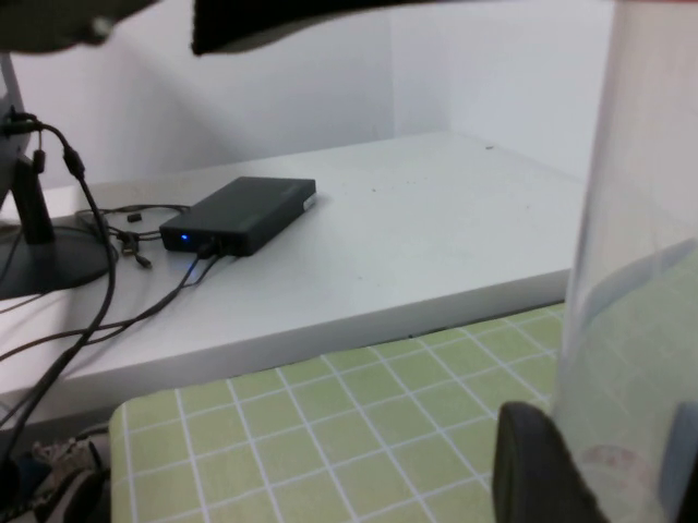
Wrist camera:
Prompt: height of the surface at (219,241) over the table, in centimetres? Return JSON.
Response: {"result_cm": 2.0}

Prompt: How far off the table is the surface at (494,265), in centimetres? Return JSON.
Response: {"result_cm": 0.0}

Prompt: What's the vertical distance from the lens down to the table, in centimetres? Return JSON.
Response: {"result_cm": 28.1}

